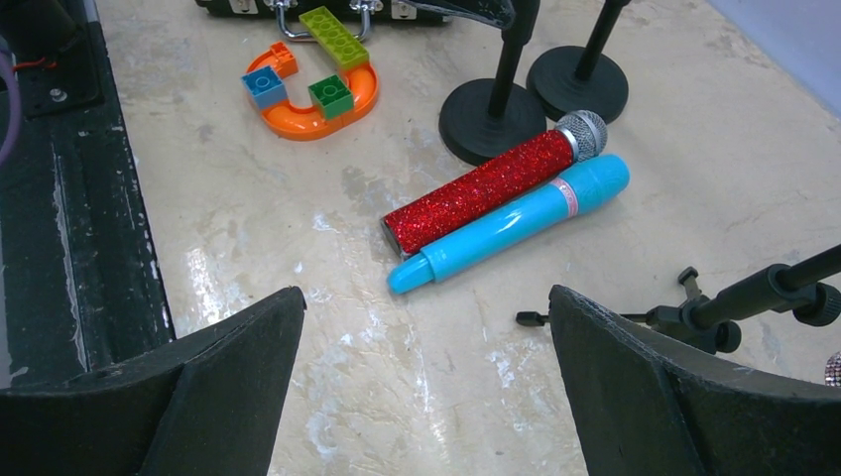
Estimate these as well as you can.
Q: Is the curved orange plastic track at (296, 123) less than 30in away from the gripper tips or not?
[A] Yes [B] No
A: [A] Yes
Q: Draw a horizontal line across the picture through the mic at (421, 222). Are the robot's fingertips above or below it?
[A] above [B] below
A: [B] below
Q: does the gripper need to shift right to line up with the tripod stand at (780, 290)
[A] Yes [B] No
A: [A] Yes
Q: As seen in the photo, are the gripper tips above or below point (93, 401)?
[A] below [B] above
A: [B] above
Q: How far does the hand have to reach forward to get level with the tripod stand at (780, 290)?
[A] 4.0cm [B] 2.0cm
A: [A] 4.0cm
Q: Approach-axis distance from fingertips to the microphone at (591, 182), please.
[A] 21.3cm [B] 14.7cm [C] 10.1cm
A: [A] 21.3cm
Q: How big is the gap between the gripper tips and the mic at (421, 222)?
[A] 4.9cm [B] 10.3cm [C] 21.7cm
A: [C] 21.7cm
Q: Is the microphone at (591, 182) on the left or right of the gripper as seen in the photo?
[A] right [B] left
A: [A] right
